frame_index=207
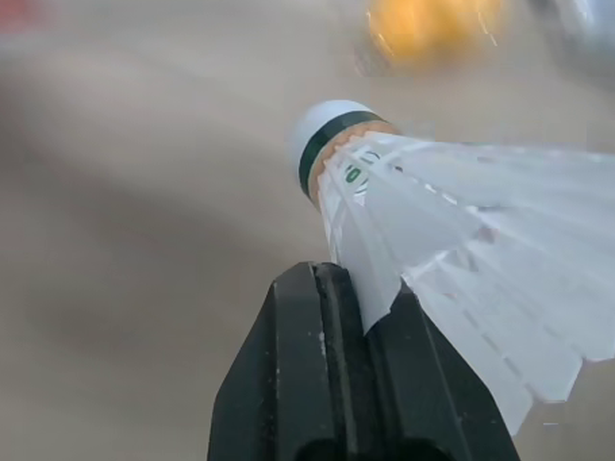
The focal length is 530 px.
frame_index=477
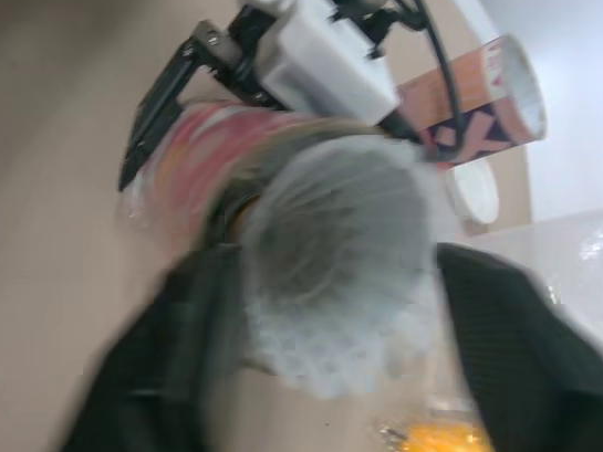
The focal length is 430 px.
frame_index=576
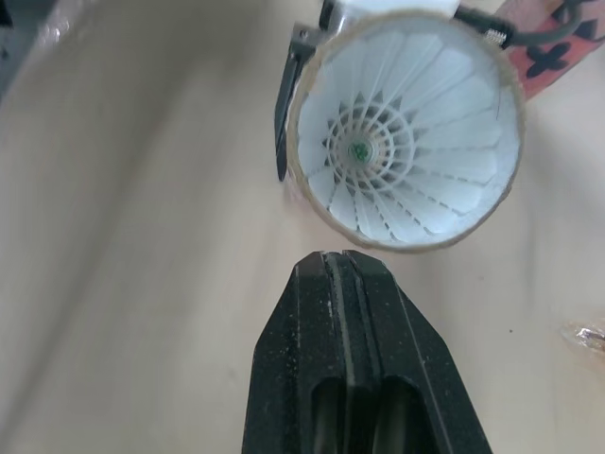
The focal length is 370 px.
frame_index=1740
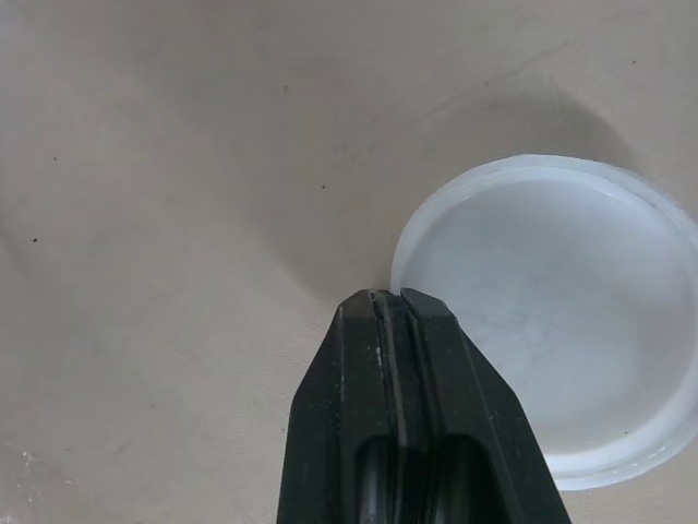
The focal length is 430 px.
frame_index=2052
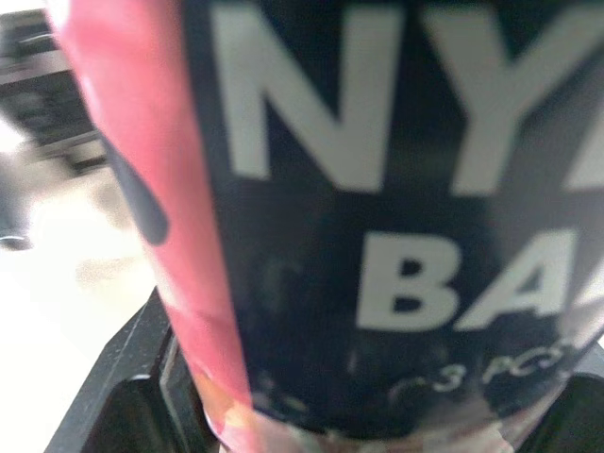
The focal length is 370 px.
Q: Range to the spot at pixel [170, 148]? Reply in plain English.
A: I'd estimate 4.5 centimetres.
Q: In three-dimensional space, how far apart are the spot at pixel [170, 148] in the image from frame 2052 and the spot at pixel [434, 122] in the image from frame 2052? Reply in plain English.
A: Just about 3.1 centimetres.
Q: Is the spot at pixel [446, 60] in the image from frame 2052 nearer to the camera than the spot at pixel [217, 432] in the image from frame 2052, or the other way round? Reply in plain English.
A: Going with the spot at pixel [446, 60] in the image from frame 2052.
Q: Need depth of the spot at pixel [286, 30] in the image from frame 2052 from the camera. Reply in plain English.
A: About 3.6 centimetres from the camera.
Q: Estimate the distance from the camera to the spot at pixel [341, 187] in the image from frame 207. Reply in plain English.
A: I'd estimate 10.6 centimetres.
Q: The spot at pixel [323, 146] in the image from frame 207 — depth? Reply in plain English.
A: That's 11.7 centimetres.
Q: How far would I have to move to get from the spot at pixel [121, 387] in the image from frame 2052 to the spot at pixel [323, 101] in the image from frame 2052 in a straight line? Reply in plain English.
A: It comes to 5.1 centimetres.
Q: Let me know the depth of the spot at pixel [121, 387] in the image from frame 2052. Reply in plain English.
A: Roughly 5.6 centimetres from the viewpoint.
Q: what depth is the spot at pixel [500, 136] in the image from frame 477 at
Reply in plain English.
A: I'd estimate 28.0 centimetres.
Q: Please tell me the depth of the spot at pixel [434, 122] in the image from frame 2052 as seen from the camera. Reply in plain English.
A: It's 4.0 centimetres away.
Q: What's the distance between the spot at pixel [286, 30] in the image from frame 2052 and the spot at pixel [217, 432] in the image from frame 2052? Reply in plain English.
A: It comes to 6.4 centimetres.
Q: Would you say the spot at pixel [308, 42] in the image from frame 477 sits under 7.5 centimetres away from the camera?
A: nope
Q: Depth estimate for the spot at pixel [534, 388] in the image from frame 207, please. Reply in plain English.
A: Looks like 10.8 centimetres.
